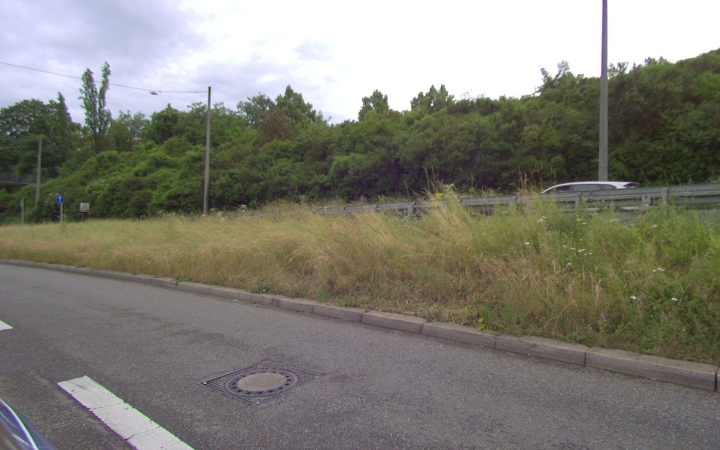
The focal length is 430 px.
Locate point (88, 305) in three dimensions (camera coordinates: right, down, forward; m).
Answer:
(-4.74, 1.37, 7.73)

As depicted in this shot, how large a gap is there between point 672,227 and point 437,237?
334 cm

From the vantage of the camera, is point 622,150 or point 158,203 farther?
point 158,203

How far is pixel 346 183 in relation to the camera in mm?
30104

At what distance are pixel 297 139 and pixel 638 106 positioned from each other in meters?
26.8

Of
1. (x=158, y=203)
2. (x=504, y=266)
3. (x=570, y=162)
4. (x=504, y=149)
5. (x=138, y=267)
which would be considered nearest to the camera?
(x=504, y=266)

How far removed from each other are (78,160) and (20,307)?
7145cm

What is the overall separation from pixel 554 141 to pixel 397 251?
1736 centimetres

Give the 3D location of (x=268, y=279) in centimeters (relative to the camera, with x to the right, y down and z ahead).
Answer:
(-176, 101, 843)

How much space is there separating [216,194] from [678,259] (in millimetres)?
34165

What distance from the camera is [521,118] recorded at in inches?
961

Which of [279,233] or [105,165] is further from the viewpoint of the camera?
[105,165]

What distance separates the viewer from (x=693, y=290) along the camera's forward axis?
4628 mm

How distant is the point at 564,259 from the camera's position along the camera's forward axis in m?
5.71

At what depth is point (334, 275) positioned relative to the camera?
7773 millimetres

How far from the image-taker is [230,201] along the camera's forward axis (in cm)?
3523

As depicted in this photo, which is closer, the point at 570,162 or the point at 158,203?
the point at 570,162

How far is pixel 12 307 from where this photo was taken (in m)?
7.74

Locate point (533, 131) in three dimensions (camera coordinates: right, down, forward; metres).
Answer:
(8.86, -4.64, 21.89)

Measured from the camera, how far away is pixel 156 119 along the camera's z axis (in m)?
69.3

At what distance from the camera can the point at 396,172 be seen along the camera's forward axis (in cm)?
2781

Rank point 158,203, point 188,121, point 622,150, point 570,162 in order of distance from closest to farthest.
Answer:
point 622,150 → point 570,162 → point 158,203 → point 188,121

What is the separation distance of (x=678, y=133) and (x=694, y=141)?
0.78m
